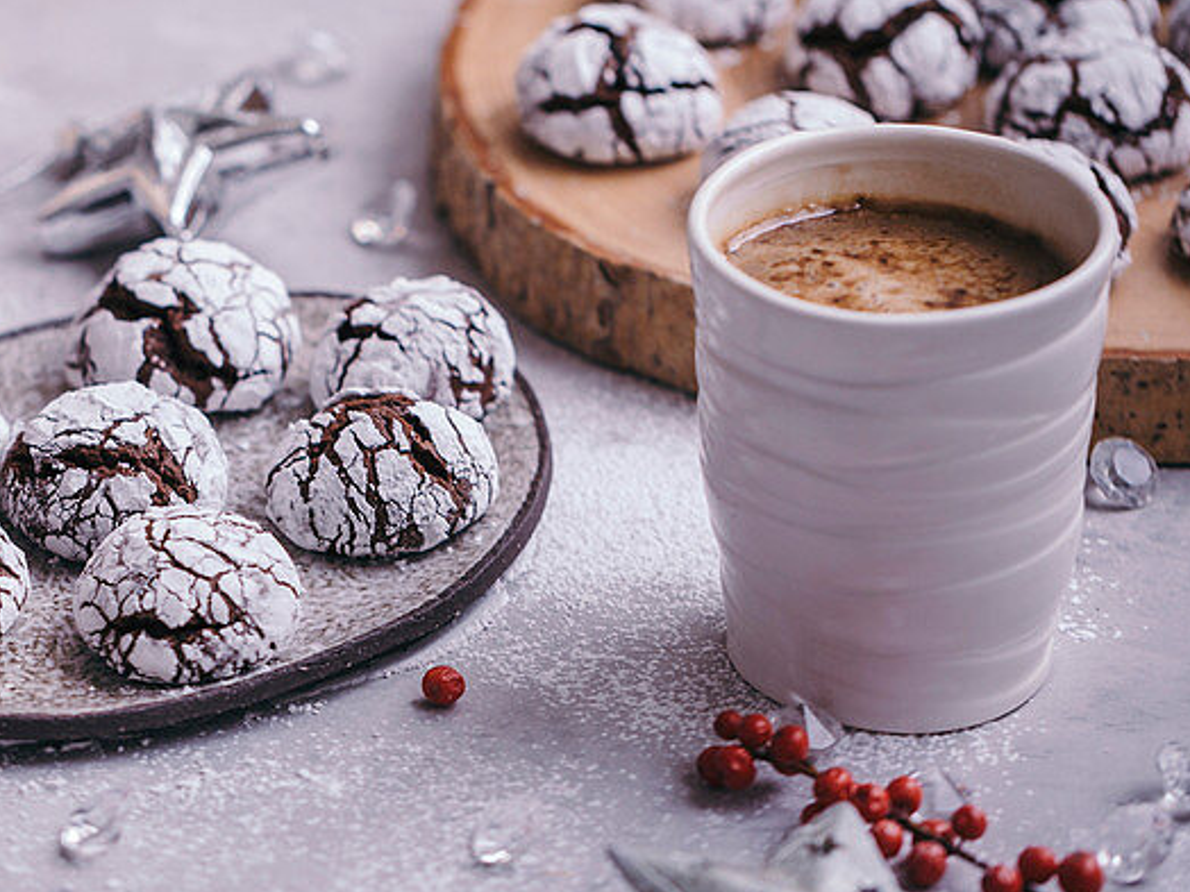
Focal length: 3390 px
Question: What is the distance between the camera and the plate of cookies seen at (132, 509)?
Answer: 689 mm

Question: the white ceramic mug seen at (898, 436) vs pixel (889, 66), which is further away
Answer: Pixel (889, 66)

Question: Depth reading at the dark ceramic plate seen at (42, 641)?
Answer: 670 mm

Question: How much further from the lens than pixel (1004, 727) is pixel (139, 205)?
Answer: 169 mm

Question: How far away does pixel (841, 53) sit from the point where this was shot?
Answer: 831 mm

